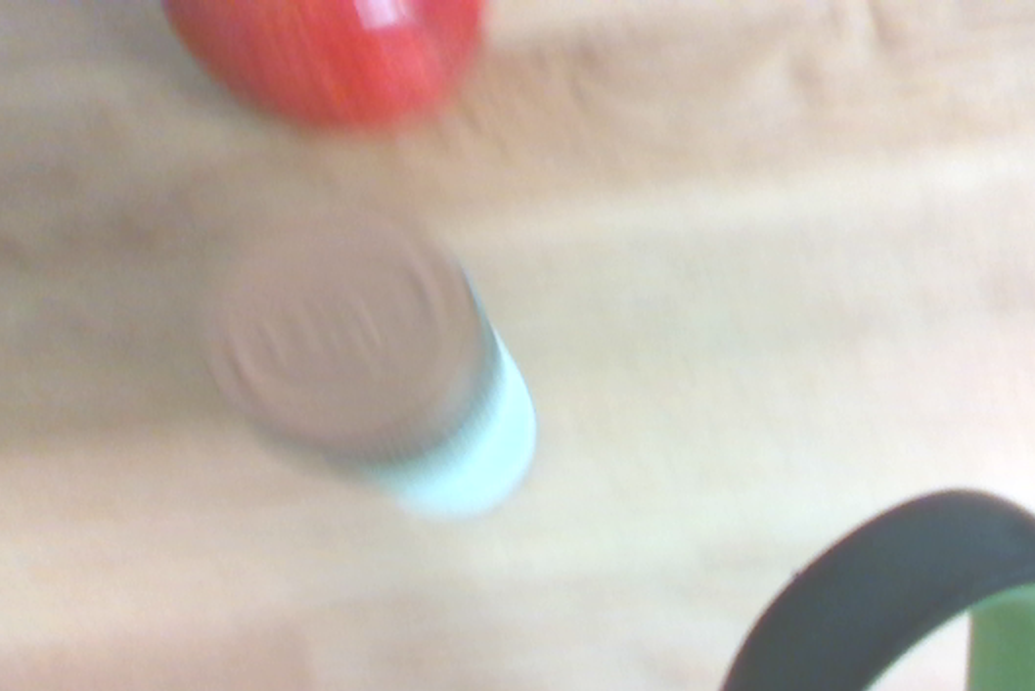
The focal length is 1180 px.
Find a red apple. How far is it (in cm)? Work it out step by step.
Position in the image: (333, 63)
Edges: (204, 62), (468, 62)
Size in the image = 468 - 204 = 264 px
Actual size ≈ 6.5 cm
Depth = focal length * actual size / size in the image = 1180 * 6.5 / 264 = 29.1 cm
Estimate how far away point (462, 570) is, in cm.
30.6
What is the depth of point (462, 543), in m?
0.31
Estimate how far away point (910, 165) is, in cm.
32.0
